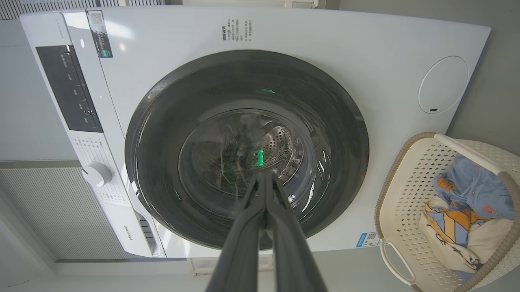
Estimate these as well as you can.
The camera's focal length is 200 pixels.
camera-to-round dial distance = 15 in.
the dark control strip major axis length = 6 in.
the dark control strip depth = 13 in.
